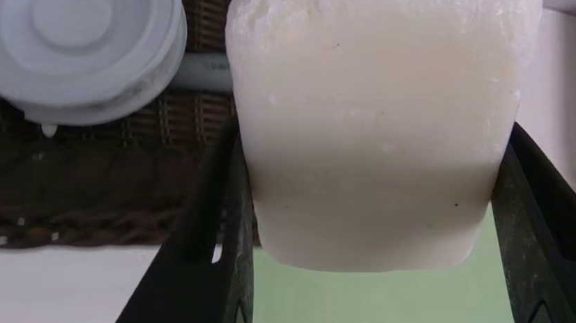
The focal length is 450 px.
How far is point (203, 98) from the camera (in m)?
0.285
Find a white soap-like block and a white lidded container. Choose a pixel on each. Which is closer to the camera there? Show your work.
White soap-like block: at (373, 95), depth: about 8.6 cm
White lidded container: at (61, 12), depth: about 23.0 cm
Depths: 8.6 < 23.0
Closer to the camera: white soap-like block
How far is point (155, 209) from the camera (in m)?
0.190
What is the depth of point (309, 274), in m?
0.302
